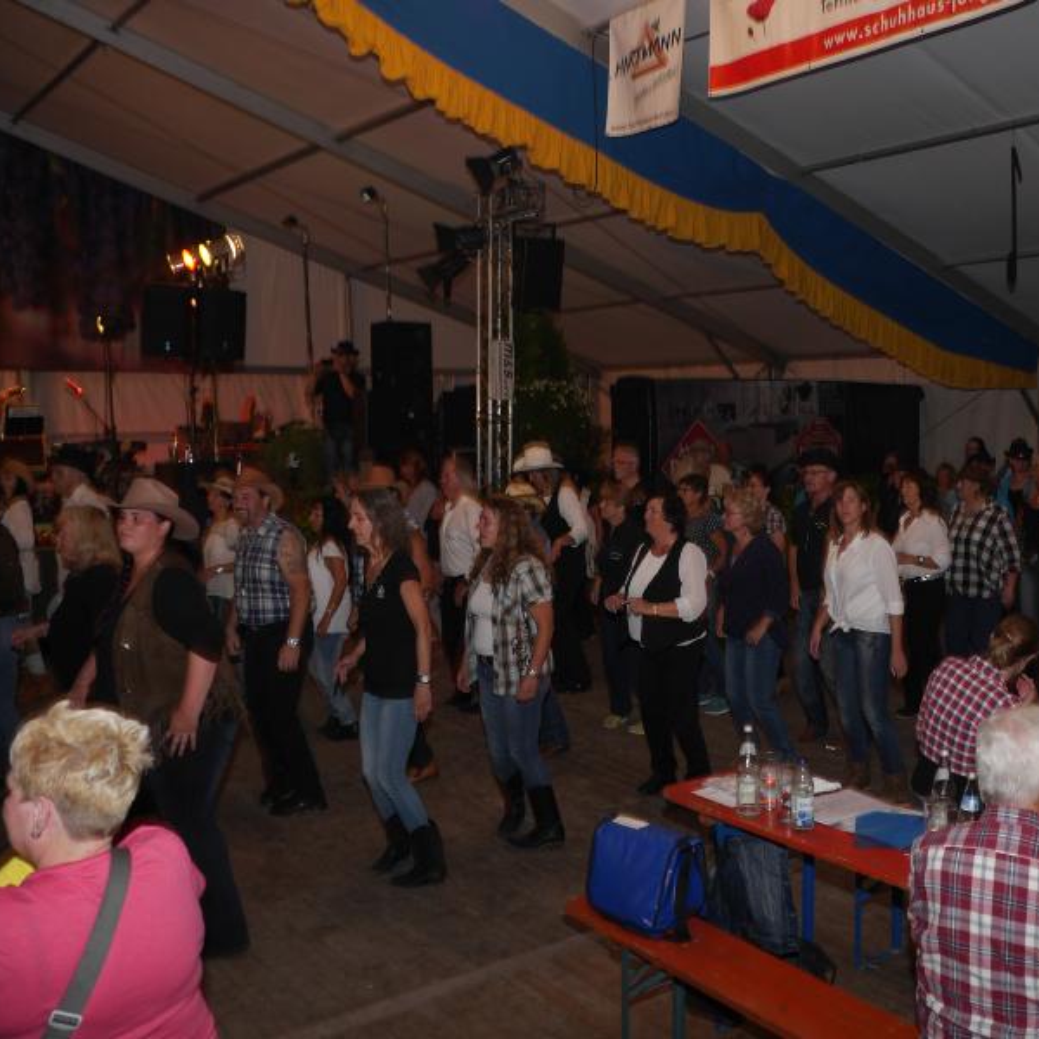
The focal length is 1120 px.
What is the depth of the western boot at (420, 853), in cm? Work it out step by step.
Edge pixels: (430, 821), (430, 885)
Physical span: about 27.9 cm
Span in the image = 885 - 821 = 64 px
Depth = focal length * physical span / span in the image = 1120 * 27.9 / 64 = 488.2 cm
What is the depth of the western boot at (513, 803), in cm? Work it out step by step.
Edge pixels: (514, 775), (511, 839)
Physical span: about 31.0 cm
Span in the image = sqrt((514 - 511)^2 + (839 - 775)^2) = 64 px
Depth = focal length * physical span / span in the image = 1120 * 31.0 / 64 = 542.5 cm
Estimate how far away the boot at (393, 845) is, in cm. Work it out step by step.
Edge pixels: (396, 817), (381, 874)
Physical span: about 26.1 cm
Span in the image = sqrt((396 - 381)^2 + (874 - 817)^2) = 59 px
Depth = focal length * physical span / span in the image = 1120 * 26.1 / 59 = 495.5 cm
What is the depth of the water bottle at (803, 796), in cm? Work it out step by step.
Edge pixels: (801, 763), (801, 829)
Physical span: about 20.4 cm
Span in the image = 829 - 763 = 66 px
Depth = focal length * physical span / span in the image = 1120 * 20.4 / 66 = 346.2 cm
